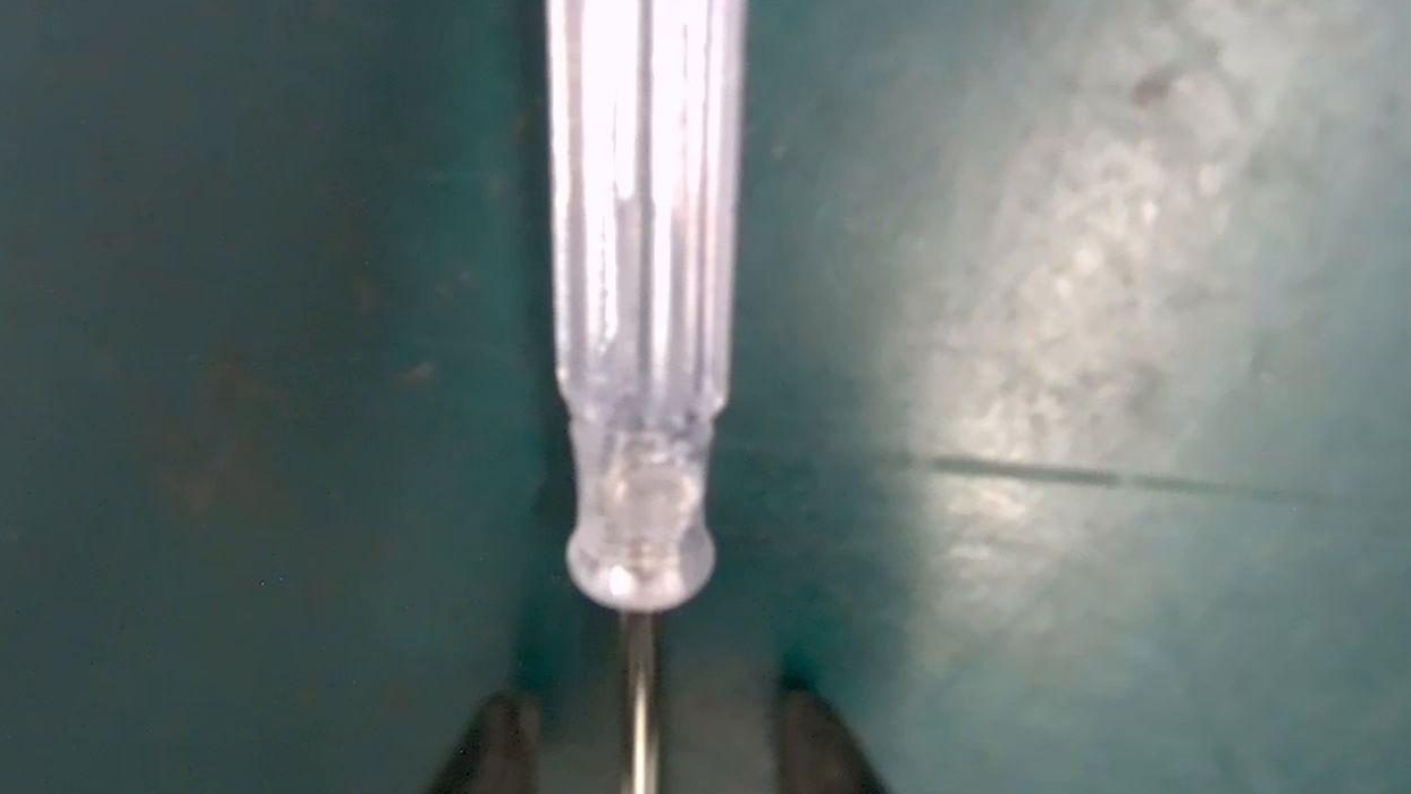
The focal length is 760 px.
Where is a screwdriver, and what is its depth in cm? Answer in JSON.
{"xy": [651, 148], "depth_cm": 7.0}
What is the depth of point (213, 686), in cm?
10.2
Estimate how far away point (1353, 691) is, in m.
0.087
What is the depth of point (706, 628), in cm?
9.3
